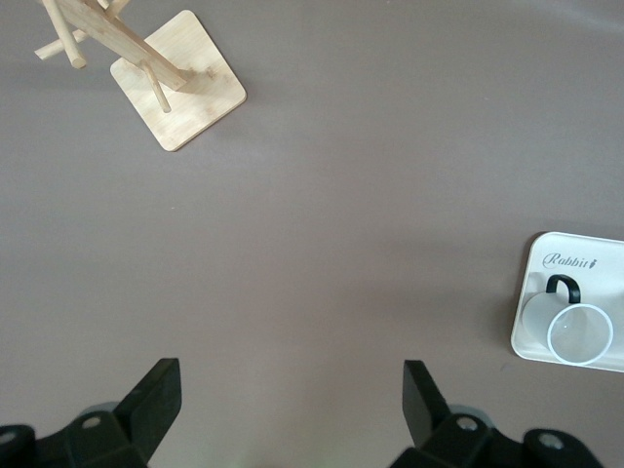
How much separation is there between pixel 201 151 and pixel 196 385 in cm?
40.6

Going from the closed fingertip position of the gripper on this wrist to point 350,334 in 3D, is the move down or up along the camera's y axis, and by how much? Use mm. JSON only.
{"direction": "down", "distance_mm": 104}

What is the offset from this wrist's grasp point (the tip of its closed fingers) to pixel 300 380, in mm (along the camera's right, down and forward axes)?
(-15, 188, 497)

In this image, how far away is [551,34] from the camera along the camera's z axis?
1.892 ft

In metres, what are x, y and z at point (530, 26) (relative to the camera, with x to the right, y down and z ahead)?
(0.332, -0.325, 0.576)

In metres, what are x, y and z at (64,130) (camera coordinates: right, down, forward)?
(-0.410, -0.177, 0.613)

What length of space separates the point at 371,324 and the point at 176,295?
337mm

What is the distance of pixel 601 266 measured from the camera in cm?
62.1

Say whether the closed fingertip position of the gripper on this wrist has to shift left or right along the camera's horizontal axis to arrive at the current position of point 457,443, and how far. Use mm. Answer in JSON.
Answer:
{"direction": "right", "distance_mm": 47}

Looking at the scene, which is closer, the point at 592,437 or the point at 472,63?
the point at 472,63

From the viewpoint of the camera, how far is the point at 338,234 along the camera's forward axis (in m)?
0.626

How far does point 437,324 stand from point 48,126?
0.725 meters

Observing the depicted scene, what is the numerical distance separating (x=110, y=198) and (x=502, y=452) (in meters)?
0.667

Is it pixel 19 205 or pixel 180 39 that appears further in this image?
pixel 19 205

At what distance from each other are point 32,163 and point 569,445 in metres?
0.768

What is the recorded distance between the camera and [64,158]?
2.028 feet

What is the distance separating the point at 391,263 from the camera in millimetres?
630

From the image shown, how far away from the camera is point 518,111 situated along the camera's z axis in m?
0.594

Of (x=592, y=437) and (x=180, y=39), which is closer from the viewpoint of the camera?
(x=180, y=39)

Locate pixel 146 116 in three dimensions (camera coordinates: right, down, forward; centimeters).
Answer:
(-26.9, -19.5, 60.0)

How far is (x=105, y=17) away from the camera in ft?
1.195

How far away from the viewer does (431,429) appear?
0.373 feet

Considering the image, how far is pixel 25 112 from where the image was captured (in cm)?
61.0

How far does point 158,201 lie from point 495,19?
1.989ft

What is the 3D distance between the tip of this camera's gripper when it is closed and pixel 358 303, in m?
0.486
